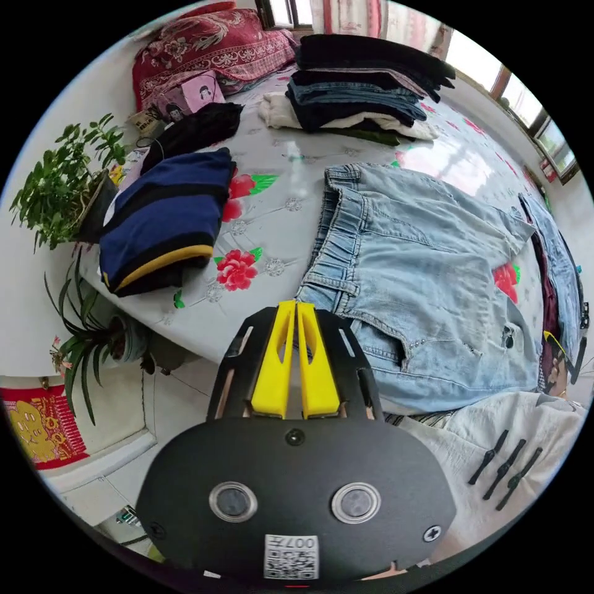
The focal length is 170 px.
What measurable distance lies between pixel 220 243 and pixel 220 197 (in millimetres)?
96

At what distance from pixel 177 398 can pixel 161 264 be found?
143.6 cm

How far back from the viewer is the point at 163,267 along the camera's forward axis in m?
0.239

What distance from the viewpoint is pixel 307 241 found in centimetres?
31.5

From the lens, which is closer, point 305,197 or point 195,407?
point 305,197

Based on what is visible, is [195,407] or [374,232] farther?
[195,407]

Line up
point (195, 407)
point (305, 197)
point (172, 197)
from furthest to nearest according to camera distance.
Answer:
point (195, 407) → point (305, 197) → point (172, 197)

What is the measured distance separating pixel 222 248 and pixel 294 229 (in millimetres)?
149

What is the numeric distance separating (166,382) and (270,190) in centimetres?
158.6

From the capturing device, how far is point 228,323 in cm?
29.5

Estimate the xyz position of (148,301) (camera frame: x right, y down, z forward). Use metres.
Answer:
(-0.354, -0.001, 0.310)

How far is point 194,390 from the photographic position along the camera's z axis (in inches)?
42.34

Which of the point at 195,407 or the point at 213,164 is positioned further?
the point at 195,407

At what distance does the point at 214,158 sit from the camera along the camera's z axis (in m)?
0.292

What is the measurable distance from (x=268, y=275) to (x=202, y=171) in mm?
279

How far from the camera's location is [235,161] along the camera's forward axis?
0.353 metres

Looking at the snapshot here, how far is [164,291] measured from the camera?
1.017ft

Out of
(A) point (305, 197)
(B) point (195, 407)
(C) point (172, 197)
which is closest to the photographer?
(C) point (172, 197)

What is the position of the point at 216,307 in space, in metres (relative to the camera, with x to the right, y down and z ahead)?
(-0.156, 0.010, 0.300)

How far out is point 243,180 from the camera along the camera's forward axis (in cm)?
34.1

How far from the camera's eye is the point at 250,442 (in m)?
0.044

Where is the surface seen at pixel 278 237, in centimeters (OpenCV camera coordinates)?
(-4.4, -12.2, 31.8)

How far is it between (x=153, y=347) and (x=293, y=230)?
976 millimetres
